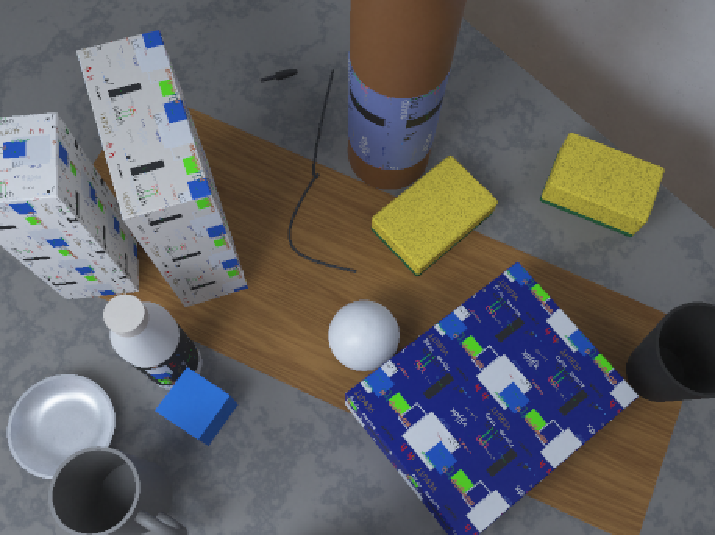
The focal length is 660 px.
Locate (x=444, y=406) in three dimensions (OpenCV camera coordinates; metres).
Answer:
(0.076, 0.123, 0.569)

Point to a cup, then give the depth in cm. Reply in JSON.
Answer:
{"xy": [692, 356], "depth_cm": 62.7}

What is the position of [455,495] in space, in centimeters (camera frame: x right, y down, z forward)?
(8.3, 19.4, 54.0)

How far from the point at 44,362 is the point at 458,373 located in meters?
0.395

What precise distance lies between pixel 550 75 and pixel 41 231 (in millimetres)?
779

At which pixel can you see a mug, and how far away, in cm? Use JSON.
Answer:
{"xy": [108, 495], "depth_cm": 58.4}

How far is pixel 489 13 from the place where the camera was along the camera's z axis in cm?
104.0

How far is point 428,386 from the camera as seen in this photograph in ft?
1.887

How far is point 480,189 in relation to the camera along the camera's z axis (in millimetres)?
685

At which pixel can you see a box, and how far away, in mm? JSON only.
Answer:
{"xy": [161, 167], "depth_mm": 492}

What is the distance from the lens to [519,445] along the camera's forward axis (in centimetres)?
55.7

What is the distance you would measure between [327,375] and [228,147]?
27.2cm

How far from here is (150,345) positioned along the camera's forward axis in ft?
1.690

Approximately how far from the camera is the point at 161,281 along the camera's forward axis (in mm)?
667

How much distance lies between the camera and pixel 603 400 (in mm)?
574

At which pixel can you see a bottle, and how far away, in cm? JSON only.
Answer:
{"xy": [150, 339], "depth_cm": 51.2}

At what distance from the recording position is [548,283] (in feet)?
2.219
